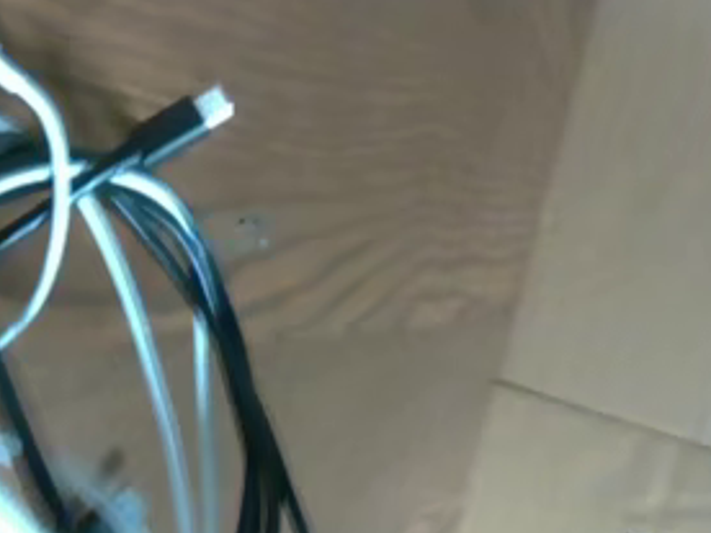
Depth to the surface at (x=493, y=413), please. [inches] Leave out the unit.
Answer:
31.3
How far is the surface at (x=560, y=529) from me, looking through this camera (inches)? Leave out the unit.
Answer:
30.2
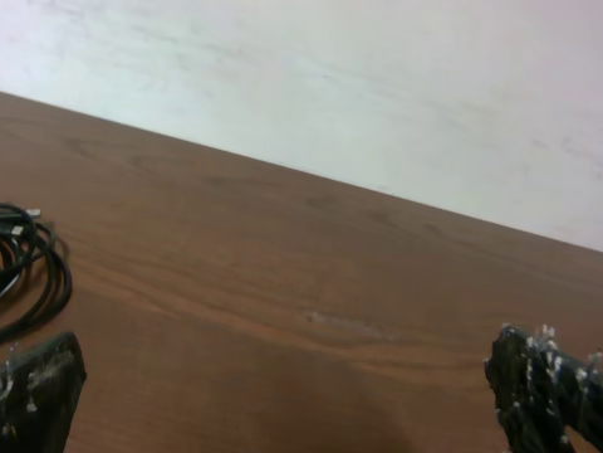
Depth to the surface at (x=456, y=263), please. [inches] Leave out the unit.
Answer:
19.8
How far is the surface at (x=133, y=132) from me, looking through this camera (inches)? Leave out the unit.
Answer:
23.5
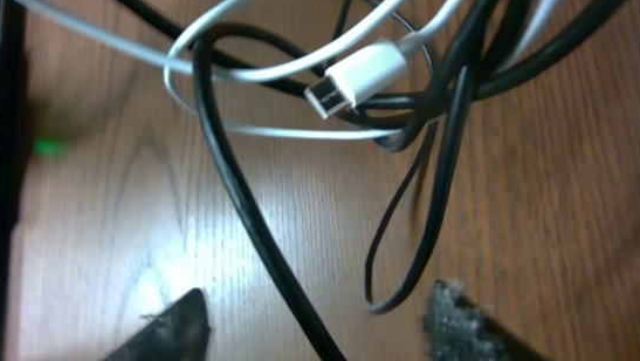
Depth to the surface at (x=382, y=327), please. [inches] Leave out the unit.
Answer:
10.3
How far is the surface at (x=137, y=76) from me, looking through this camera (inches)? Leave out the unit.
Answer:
14.3
